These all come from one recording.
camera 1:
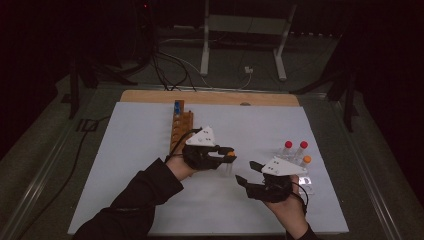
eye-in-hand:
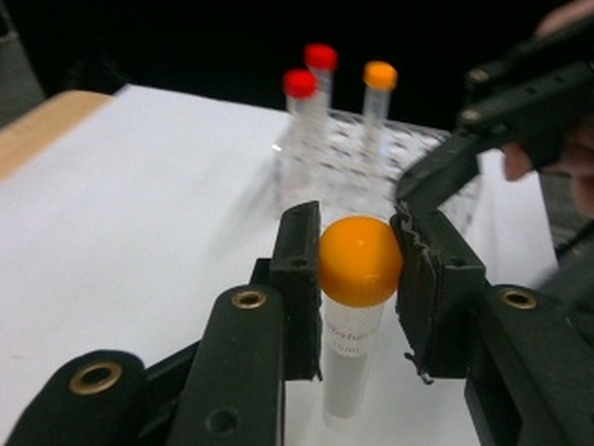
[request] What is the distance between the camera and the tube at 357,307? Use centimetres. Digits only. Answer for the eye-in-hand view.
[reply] 8.6
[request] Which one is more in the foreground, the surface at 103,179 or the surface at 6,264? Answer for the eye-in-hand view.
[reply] surface at 6,264
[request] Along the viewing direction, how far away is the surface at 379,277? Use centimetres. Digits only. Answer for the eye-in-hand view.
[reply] 8.1
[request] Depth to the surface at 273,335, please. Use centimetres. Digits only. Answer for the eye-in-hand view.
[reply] 6.3
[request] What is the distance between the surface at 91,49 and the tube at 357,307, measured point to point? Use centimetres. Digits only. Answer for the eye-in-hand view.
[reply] 149.0
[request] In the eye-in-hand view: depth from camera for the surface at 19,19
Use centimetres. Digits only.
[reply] 117.9
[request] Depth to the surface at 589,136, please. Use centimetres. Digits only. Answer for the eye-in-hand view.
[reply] 15.9
